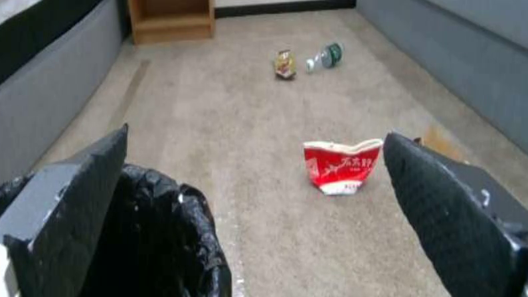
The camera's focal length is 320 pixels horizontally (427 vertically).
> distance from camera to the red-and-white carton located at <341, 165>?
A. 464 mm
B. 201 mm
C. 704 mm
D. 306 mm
C.
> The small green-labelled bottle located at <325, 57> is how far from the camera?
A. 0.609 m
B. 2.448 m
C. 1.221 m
C.
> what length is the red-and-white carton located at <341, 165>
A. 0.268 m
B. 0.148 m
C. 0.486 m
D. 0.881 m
B.
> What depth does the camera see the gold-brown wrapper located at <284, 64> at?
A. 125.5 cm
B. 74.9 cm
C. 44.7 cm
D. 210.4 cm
A.
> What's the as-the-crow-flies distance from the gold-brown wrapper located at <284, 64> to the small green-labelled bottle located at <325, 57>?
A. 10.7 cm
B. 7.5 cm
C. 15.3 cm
C.
